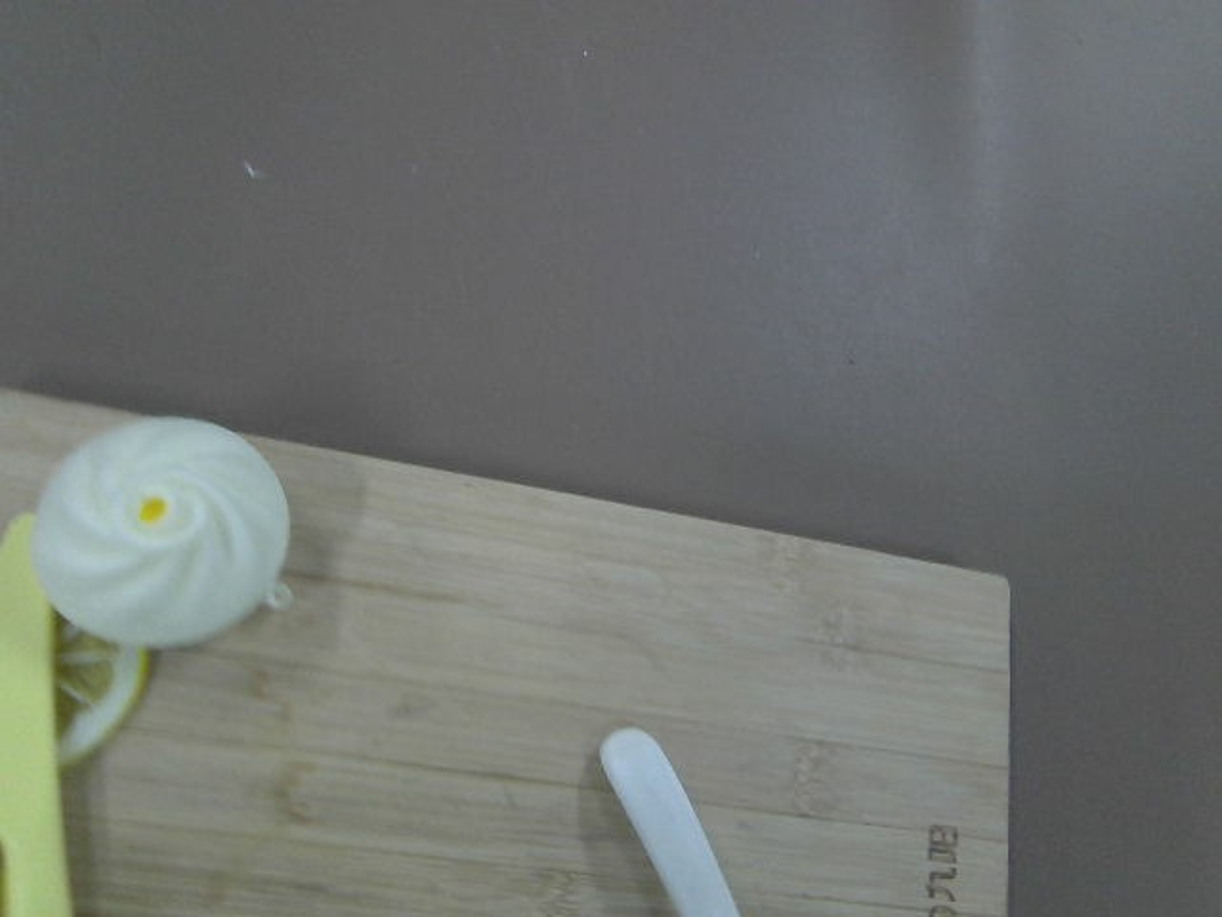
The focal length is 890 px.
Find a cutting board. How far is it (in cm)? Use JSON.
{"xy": [379, 749], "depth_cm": 24.3}
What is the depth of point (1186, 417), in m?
0.366
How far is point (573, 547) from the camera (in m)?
0.272
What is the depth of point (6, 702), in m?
0.214
